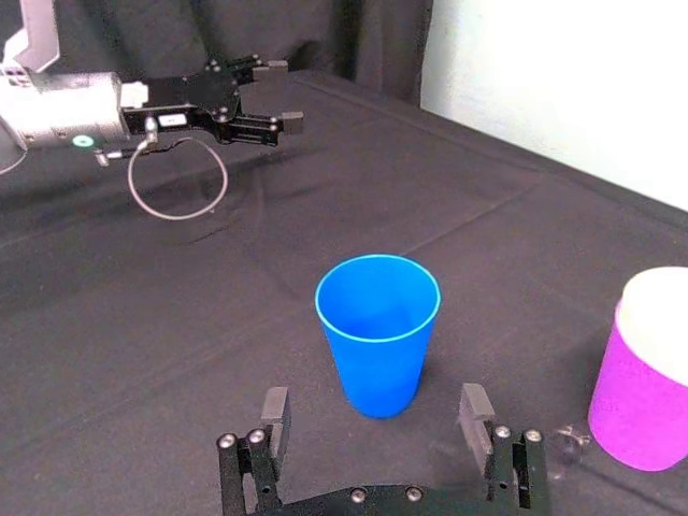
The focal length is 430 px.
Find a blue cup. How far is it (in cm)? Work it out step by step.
Location: (378, 300)
Opposite edges: (363, 256), (412, 398)
Size in pixels = sqrt((412 - 363)^2 + (398 - 256)^2) = 150 px
True size ≈ 8.8 cm
Depth = focal length * true size / size in pixels = 430 * 8.8 / 150 = 25.2 cm
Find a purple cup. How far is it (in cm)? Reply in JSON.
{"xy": [639, 407], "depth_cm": 19.1}
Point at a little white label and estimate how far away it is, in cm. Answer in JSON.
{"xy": [168, 120], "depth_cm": 35.9}
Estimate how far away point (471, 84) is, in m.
0.87
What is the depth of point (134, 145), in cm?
39.7
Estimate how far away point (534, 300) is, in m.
0.32
